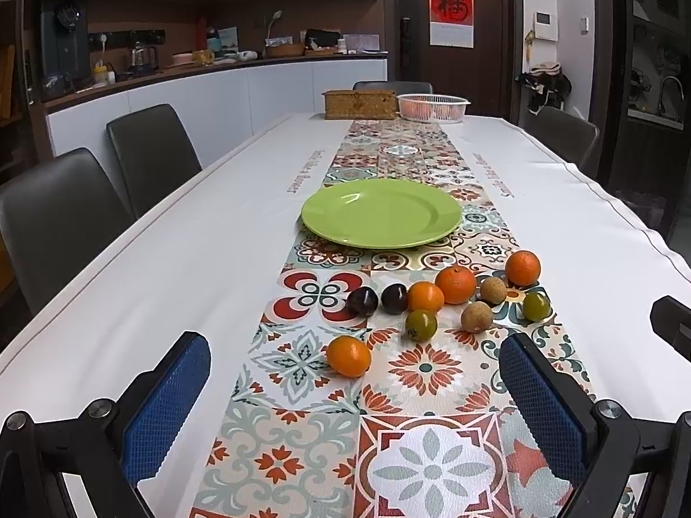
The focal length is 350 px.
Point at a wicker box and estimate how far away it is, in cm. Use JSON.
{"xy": [341, 103], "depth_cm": 118.5}
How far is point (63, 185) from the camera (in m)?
0.66
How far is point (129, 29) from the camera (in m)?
1.33
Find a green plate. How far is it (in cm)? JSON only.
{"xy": [366, 214], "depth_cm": 49.6}
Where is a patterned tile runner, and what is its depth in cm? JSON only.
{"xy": [410, 474], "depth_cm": 18.1}
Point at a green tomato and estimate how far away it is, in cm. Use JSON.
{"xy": [537, 306], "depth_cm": 28.9}
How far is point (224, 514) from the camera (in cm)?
15.2
